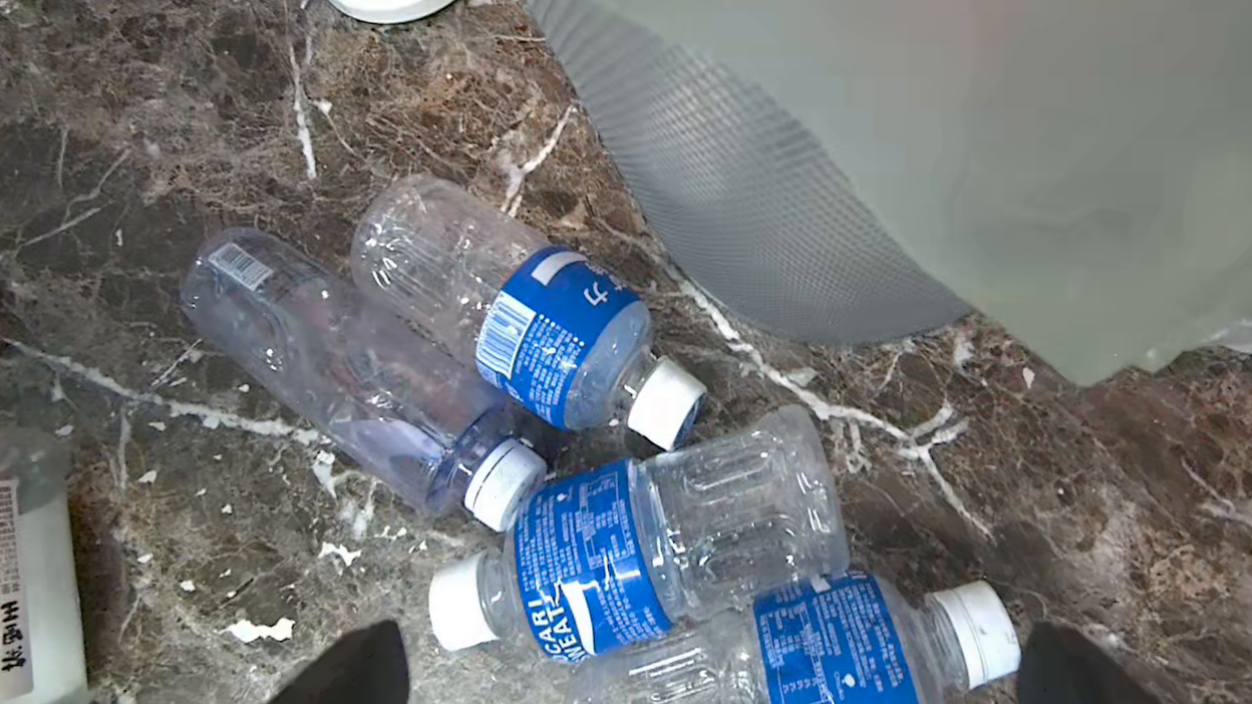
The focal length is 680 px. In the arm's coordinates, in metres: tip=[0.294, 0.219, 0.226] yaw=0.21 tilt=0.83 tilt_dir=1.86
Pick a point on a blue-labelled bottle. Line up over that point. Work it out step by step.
Blue-labelled bottle: at (510, 300)
Going straight down, the gripper lands at: (736, 593)
Gap right in the image ≈ -0.089 m
Gap up in the image ≈ 0.102 m
Image right, in the arm's axes = (cos(yaw), sin(yaw)) = (cos(0.21), sin(0.21)) = (0.978, 0.208)
Image up, in the arm's axes = (-sin(yaw), cos(yaw)) = (-0.208, 0.978)
Move = gap right × image right + gap up × image up = -0.089 × (0.978, 0.208) + 0.102 × (-0.208, 0.978) = (-0.108, 0.081) m
Goal = tip + move = (0.294, 0.219) + (-0.108, 0.081) = (0.186, 0.300) m
Distance to move = √((-0.108)² + 0.081²) = 0.135 m
Lined up before moving (within 0.02 m)? 0.135 ≥ 0.02, so no
